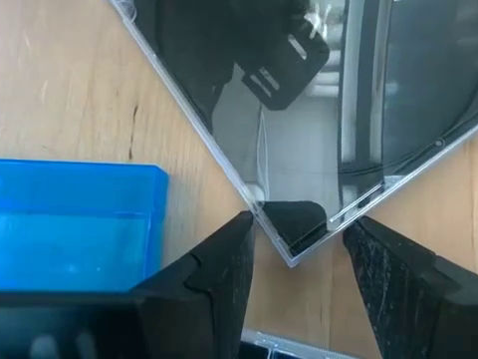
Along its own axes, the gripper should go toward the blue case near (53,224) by 79 mm to the left and 8 mm up.
